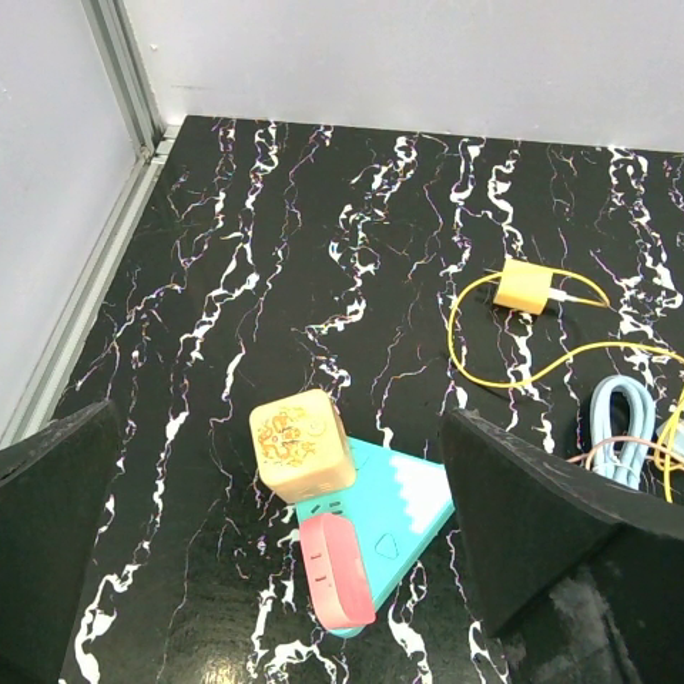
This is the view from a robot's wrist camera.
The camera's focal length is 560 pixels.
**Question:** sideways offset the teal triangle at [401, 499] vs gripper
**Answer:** 7.9 cm to the right

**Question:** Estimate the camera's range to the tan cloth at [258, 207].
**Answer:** not in view

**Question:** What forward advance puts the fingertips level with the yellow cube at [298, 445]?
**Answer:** 10.2 cm

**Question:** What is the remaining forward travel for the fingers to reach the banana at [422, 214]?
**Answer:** banana not found

